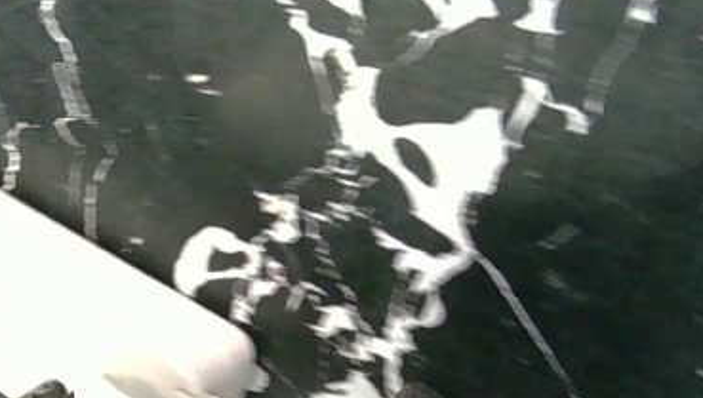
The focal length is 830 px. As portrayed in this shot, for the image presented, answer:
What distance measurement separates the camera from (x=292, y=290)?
15.5 centimetres

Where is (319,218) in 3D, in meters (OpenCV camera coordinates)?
(-0.006, 0.004, 0.148)

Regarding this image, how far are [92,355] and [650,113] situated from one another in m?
0.106

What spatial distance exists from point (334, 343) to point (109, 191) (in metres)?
0.056

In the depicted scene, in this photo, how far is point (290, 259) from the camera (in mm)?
153

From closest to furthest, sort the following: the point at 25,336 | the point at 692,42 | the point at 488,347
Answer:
1. the point at 692,42
2. the point at 488,347
3. the point at 25,336

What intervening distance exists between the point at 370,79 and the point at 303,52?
0.041ft

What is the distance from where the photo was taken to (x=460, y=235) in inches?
5.38

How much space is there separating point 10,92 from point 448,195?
97mm

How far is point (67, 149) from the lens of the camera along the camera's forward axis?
16.9 cm

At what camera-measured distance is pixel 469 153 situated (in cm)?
13.2

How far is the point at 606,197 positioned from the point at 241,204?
6.4 centimetres

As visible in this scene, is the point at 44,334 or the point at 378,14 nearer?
the point at 378,14

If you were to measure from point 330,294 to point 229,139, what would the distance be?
1.32 inches

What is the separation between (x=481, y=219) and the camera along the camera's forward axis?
135mm

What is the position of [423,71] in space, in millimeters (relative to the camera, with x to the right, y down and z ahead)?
(11, -19, 132)

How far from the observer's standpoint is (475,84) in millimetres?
129

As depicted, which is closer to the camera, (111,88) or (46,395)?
(46,395)

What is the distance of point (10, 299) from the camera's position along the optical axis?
0.161 m

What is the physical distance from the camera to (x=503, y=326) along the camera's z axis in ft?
0.453

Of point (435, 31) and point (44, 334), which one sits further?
point (44, 334)

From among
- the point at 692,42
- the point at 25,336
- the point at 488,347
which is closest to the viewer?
the point at 692,42

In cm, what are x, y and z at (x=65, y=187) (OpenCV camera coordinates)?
(-6.1, -0.2, 17.3)
